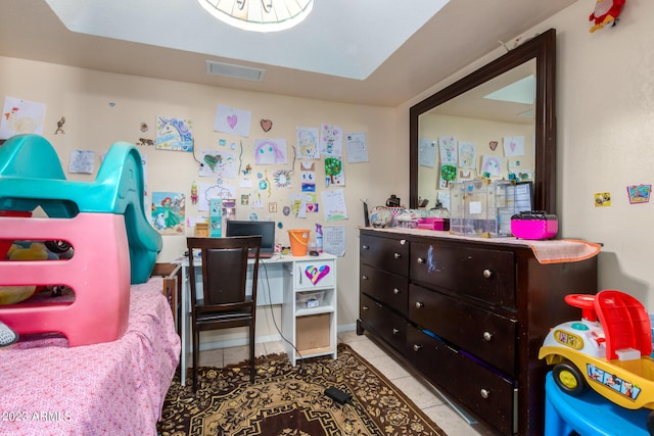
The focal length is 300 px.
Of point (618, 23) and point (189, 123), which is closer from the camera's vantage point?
point (618, 23)

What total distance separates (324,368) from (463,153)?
1834mm

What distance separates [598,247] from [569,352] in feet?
1.76

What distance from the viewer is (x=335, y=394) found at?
180 cm

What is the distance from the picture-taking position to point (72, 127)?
2.21m

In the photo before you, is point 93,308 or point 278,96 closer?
point 93,308

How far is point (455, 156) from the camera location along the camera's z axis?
2.28m

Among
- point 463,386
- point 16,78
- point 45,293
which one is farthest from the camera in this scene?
point 16,78

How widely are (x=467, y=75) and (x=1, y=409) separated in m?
2.63

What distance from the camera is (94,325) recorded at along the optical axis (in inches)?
34.7

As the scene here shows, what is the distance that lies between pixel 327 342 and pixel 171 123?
2126mm

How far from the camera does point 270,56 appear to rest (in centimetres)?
214

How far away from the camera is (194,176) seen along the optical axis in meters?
2.47

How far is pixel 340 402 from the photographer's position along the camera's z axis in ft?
5.76

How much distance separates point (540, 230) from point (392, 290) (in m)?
1.06

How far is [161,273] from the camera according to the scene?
6.57ft

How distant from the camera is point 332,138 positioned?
283 centimetres

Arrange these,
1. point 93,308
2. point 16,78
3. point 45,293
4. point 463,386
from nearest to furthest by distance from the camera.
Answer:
point 93,308
point 45,293
point 463,386
point 16,78

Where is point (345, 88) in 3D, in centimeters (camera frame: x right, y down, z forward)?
(16, -109, 255)

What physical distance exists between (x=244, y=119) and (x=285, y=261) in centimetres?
127

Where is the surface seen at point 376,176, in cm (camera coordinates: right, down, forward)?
(49, -41, 298)

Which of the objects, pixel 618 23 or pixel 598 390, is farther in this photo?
pixel 618 23

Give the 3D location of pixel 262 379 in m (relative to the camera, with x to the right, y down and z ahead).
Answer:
(-0.43, 1.08, 2.03)
